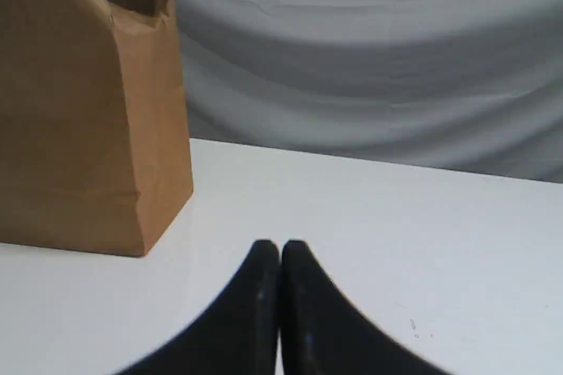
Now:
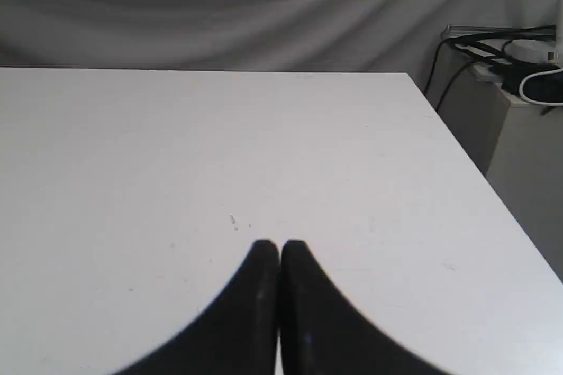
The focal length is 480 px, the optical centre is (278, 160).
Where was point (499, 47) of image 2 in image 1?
out of view
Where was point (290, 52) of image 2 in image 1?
[468, 149]
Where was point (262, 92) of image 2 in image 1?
[445, 192]
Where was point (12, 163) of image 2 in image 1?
[215, 229]
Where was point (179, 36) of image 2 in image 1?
[356, 123]
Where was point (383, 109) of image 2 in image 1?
out of view
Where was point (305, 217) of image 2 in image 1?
[493, 340]
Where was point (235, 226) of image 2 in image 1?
[416, 333]
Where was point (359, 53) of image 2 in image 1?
[548, 157]
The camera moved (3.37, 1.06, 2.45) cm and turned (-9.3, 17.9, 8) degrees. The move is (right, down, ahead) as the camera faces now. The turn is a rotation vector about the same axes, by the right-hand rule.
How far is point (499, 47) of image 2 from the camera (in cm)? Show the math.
Same point in image 1: out of view, so can't triangulate
Estimated depth ≈ 128.3 cm
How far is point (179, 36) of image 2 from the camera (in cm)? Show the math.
Same point in image 1: (356, 123)
Lens distortion: small
Without the rotation = (356, 123) rotated by (9.3, -17.9, -8) degrees = (193, 42)
Parallax in x = 193 - 179 = 14 px
Pixels from centre = 193 - 278 = -85 px
Depth = (focal length · move right - pixels from centre · move ahead) / parallax = (480 · 3.37 - (-85) · 2.45) / 14 = (1617.6 - (-208.25)) / 14 = 1825.85 / 14 = 130.4 cm
